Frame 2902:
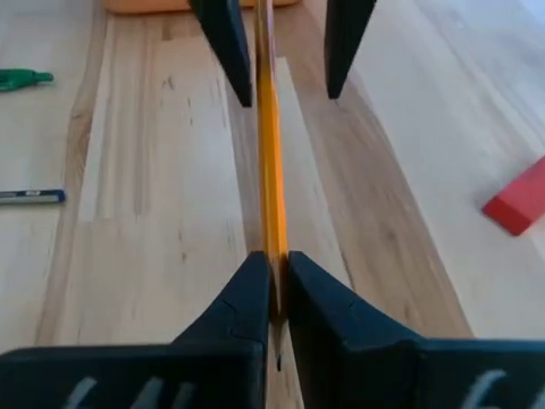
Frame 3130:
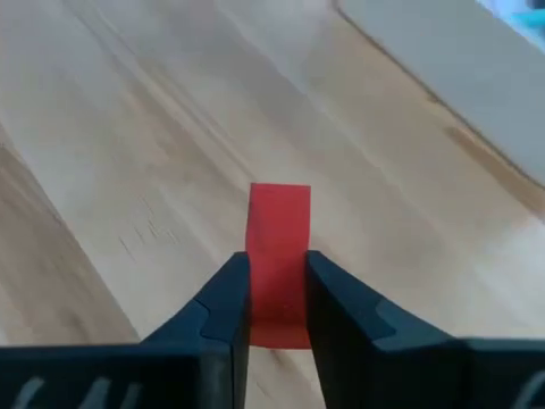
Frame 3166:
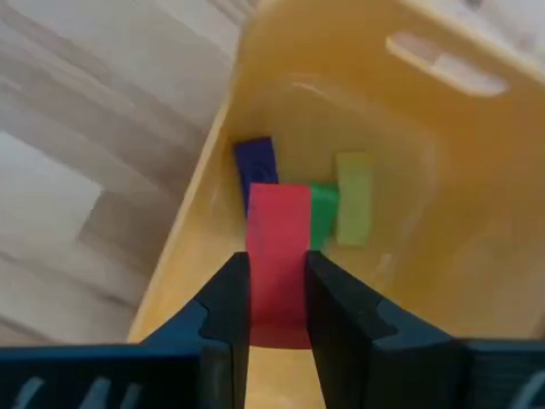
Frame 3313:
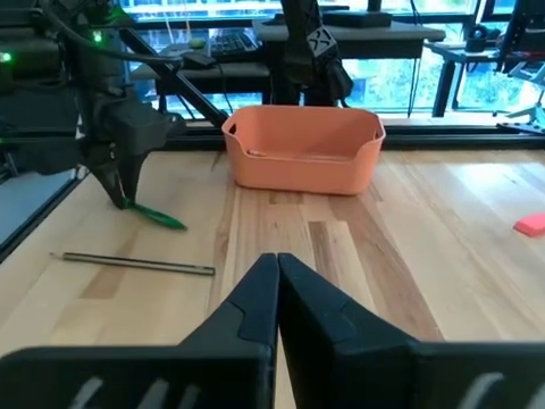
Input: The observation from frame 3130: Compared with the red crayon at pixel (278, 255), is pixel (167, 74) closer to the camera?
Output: Nope.
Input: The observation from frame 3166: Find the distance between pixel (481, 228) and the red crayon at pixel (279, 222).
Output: 13.7 centimeters.
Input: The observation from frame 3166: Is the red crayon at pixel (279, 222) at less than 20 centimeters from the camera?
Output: Yep.
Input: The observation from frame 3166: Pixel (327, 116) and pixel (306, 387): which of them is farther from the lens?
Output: Pixel (306, 387).
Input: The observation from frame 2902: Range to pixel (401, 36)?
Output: 26.6 centimeters.
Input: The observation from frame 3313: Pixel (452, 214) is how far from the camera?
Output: 44.9 centimeters.
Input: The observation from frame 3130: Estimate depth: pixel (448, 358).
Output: 4.2 centimeters.
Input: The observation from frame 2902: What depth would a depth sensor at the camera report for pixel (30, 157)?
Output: 21.3 centimeters.
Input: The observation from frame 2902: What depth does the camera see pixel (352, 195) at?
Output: 19.5 centimeters.
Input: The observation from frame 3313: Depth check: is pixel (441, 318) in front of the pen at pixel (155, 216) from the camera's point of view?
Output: Yep.
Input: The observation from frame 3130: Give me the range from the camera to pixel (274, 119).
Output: 19.3 centimeters.
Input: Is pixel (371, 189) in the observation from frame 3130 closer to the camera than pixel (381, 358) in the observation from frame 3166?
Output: Nope.
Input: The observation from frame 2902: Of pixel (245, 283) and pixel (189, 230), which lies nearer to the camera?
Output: Pixel (245, 283).
